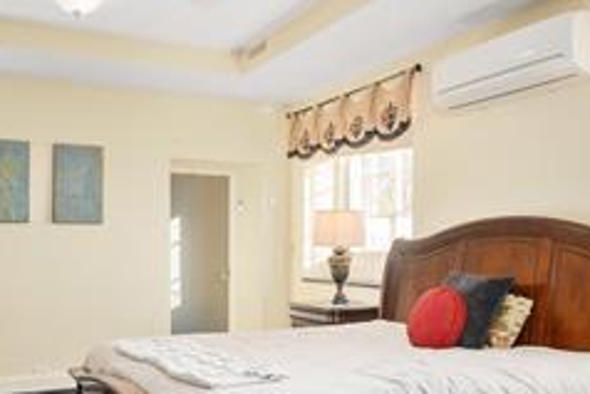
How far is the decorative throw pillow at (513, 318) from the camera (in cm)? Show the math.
Edge pixels: (522, 294), (497, 348)
Real size ≈ 28.8 cm
Size in pixels = sqrt((522 - 497)^2 + (348 - 294)^2) = 60 px
Focal length ≈ 700 px
Distance from the camera = focal length * real size / size in pixels = 700 * 28.8 / 60 = 336.0 cm
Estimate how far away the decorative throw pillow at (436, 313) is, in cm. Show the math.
Edge pixels: (436, 285), (435, 349)
Real size ≈ 30.5 cm
Size in pixels = sqrt((436 - 435)^2 + (349 - 285)^2) = 64 px
Distance from the camera = focal length * real size / size in pixels = 700 * 30.5 / 64 = 333.6 cm
